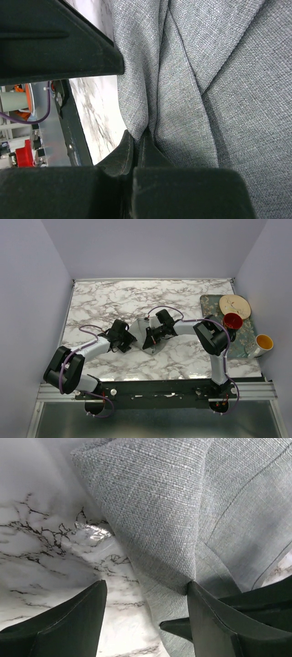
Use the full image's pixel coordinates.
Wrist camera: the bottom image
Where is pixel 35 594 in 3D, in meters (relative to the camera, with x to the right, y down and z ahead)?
(-0.064, 0.028, 0.134)

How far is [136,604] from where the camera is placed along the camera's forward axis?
0.19 metres

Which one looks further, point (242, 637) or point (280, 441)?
point (280, 441)

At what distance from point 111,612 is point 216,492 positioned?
4.69 inches

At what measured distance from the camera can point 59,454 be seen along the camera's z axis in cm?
10.0

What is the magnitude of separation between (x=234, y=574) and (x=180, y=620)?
0.10m

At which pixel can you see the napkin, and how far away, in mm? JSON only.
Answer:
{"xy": [160, 502], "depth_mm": 108}

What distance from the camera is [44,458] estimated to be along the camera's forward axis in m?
0.10

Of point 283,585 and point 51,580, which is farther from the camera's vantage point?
point 283,585

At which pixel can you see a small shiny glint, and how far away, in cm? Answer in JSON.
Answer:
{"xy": [93, 531], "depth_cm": 13.0}

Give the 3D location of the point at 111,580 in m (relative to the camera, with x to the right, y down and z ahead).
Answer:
(-0.024, 0.023, 0.159)

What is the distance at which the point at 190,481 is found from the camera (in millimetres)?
106

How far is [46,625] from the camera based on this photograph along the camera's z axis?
0.08m

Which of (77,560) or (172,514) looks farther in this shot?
(77,560)

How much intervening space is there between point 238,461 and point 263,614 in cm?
11.1

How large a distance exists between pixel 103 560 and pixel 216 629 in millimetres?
87

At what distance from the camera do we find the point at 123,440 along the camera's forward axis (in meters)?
0.10

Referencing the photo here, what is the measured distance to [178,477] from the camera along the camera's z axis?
103 mm

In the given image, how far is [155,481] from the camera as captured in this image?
102 mm
